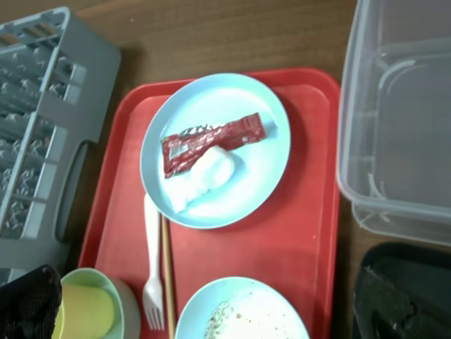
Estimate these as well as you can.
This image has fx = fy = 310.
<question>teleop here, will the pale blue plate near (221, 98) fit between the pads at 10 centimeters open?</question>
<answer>No.</answer>
